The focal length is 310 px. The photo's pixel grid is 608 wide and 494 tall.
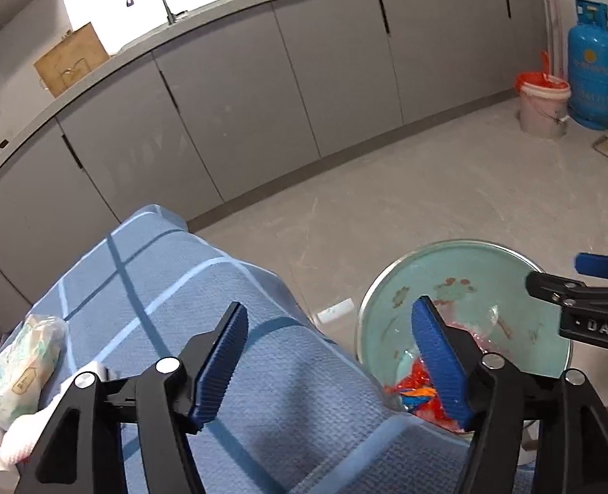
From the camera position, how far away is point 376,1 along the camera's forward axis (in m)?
0.840

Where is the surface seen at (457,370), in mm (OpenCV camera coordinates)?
(41, 35, 72)

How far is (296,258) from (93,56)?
1299 mm

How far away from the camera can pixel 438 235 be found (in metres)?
0.856

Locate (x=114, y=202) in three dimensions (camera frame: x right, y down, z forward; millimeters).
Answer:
(-740, -159, 1015)

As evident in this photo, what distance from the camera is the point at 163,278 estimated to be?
27.8cm

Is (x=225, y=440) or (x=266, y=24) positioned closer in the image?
(x=225, y=440)

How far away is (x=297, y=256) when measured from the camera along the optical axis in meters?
0.981

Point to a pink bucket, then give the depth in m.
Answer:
(541, 102), 0.865 m

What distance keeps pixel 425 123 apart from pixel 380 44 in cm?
44.9

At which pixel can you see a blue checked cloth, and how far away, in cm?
(211,297), 23.9 cm

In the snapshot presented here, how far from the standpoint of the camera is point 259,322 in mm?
208

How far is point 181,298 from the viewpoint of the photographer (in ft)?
0.822

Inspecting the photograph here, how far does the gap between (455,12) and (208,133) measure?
3.848 feet

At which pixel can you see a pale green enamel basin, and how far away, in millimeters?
(459, 262), 324 millimeters

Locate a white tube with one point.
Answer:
(24,436)

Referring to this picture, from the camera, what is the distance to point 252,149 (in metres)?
1.090

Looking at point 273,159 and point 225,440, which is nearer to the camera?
point 225,440

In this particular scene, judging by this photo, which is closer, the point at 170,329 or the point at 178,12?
the point at 170,329

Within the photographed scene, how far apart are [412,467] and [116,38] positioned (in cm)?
176.8

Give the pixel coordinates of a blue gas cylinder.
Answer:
(593, 69)

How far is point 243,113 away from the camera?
99.3cm
